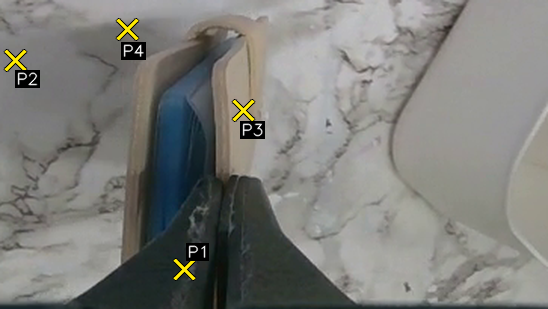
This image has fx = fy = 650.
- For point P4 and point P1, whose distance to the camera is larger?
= point P4
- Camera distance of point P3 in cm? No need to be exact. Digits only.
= 16
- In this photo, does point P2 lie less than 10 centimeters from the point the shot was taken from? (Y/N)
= N
